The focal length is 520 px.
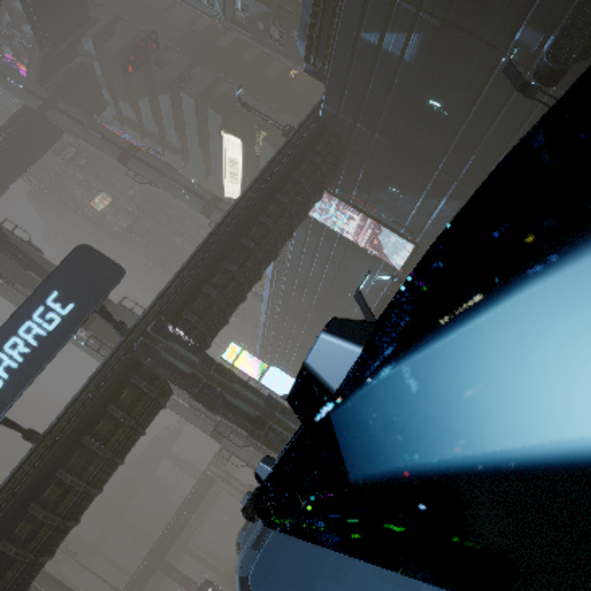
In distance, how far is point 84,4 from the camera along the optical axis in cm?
4446

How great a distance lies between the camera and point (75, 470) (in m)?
17.5

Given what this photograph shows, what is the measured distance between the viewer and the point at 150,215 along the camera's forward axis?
259 ft

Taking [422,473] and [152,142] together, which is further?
[152,142]

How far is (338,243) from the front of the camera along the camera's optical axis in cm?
3224

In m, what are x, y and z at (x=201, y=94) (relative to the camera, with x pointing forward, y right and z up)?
(50.20, -8.87, 18.71)

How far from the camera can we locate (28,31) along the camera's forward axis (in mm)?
56744

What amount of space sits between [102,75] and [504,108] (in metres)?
48.2

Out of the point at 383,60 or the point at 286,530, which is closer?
the point at 286,530

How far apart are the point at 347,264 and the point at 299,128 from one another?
12.1 m

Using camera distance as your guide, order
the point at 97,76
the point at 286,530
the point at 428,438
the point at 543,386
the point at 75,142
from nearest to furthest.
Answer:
the point at 543,386
the point at 428,438
the point at 286,530
the point at 97,76
the point at 75,142

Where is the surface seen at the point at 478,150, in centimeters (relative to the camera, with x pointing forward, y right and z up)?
(2110, 734, 569)

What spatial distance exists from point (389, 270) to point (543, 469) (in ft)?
104

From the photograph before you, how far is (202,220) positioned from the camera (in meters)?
75.9

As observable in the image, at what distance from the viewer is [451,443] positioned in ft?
1.35

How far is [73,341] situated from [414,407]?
43393 mm

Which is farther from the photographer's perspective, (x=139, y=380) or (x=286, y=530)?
(x=139, y=380)

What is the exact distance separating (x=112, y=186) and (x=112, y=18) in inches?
1168

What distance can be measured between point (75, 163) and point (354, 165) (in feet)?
215

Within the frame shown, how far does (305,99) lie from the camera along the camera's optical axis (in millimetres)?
51164

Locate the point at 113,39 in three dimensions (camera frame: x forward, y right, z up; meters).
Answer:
(51.39, -17.35, 24.24)

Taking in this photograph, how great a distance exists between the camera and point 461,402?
40cm

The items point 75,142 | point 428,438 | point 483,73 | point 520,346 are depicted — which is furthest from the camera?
point 75,142
